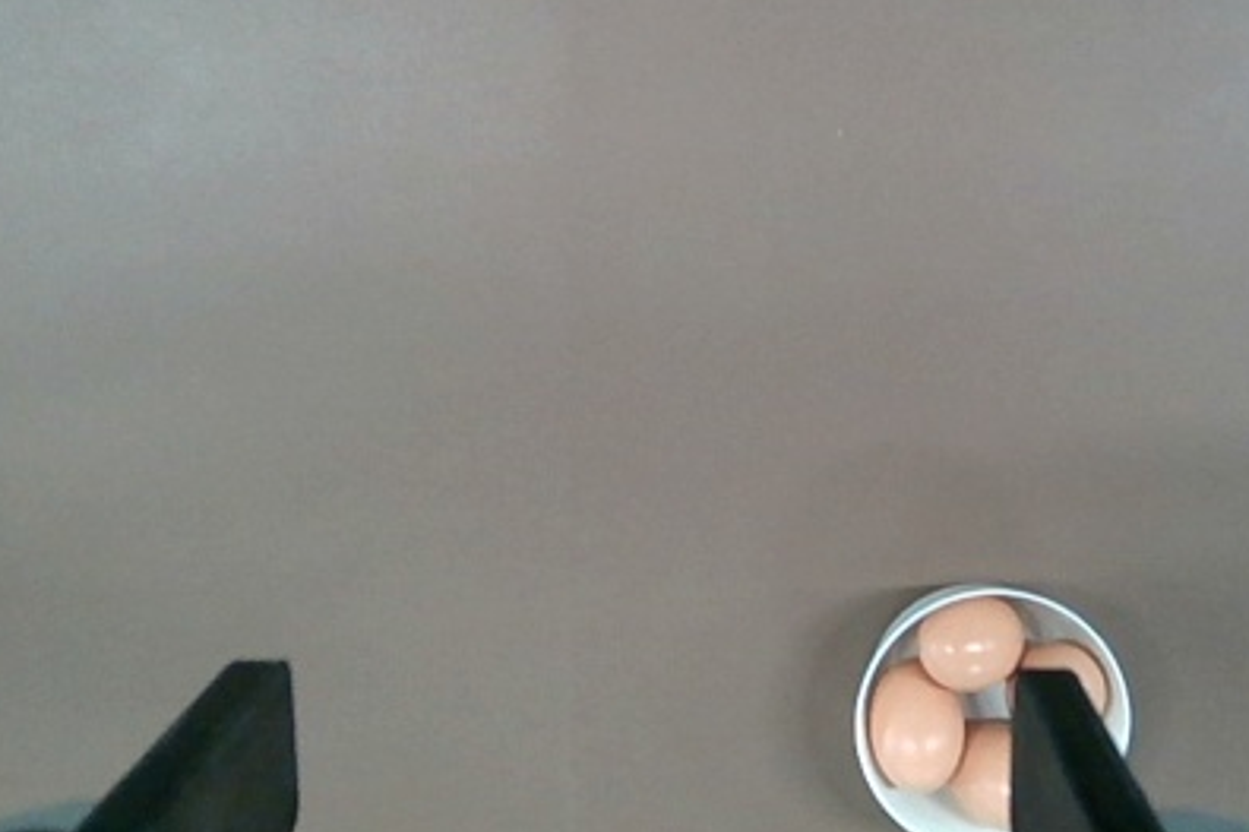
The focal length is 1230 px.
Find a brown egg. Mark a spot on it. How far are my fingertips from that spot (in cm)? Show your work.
Where the fingertips would meet: at (664, 694), depth ≈ 16.4 cm
Brown egg: at (978, 789), depth ≈ 50.7 cm
Forward = object depth − fingertip depth = 50.7 − 16.4 = 34.3 cm
Right of the fingertips ≈ 10.8 cm
Down from the fingertips ≈ 16.5 cm
Total distance = √(forward² + right² + down²) = √(34.3² + 10.8² + 16.5²) = 39.6 cm
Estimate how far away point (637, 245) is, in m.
0.556
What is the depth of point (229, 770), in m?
0.130
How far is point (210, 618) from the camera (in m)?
0.563
